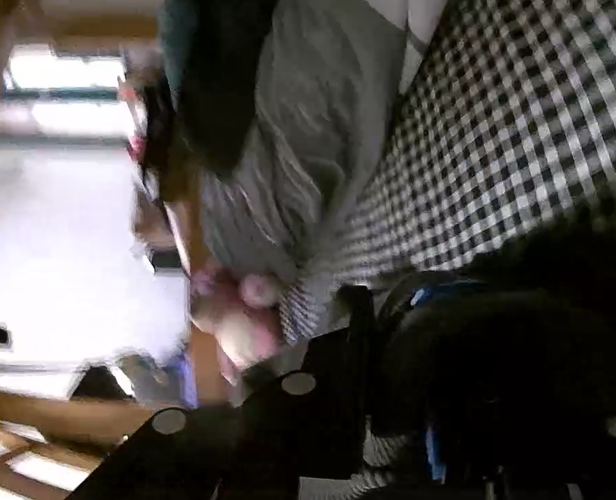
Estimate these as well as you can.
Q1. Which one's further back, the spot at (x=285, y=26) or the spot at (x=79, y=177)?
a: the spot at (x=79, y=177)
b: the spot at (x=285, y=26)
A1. a

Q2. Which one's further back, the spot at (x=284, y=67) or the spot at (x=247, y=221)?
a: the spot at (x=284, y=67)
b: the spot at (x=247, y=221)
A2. b

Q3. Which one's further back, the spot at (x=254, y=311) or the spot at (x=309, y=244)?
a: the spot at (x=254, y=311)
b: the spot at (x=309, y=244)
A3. a

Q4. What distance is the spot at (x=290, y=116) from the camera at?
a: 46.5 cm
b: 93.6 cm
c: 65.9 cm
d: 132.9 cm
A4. a

